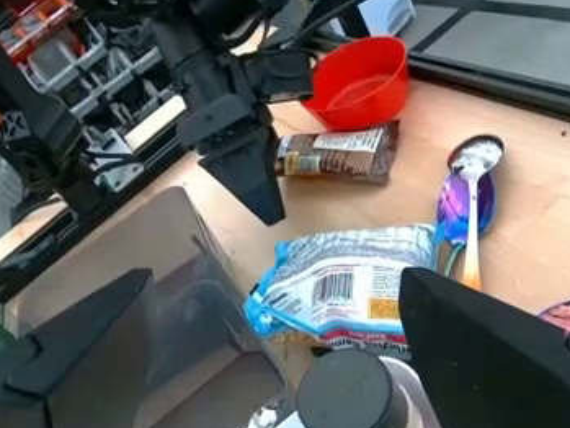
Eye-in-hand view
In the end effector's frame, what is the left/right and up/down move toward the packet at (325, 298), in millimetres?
right 56; down 130

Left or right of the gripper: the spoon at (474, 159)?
right

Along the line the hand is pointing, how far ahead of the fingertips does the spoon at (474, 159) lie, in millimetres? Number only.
307

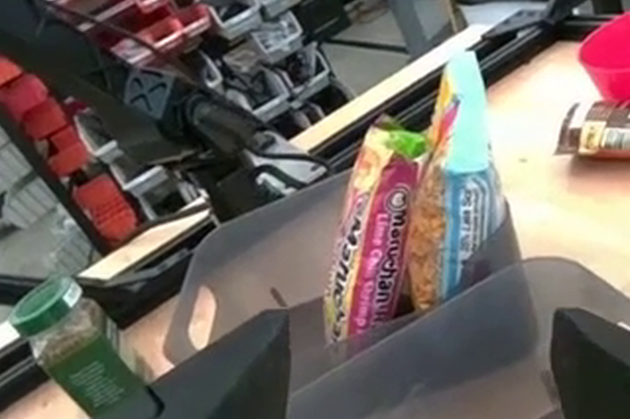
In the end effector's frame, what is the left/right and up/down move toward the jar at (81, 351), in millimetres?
left 186; down 161

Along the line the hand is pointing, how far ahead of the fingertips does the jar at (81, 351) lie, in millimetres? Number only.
253

